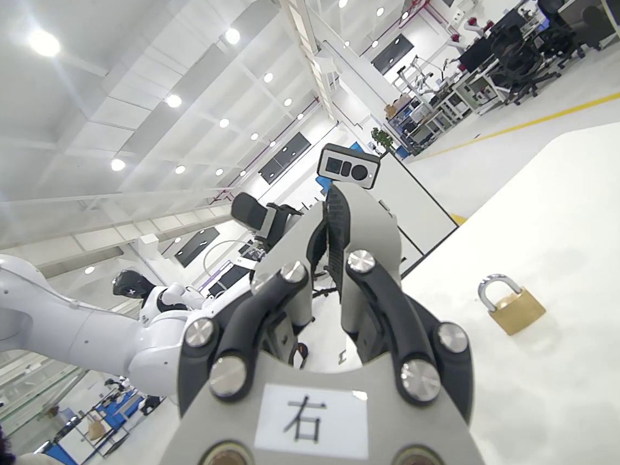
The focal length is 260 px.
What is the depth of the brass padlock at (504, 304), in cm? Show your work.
Real size ≈ 4.2 cm
Edges: (491, 316), (523, 288)
Size in the image = sqrt((523 - 491)^2 + (316 - 288)^2) = 43 px
Distance from the camera = focal length * real size / size in the image = 260 * 4.2 / 43 = 25.4 cm
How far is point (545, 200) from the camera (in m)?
0.376
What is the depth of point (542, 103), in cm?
305.0
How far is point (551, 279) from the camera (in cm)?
26.7
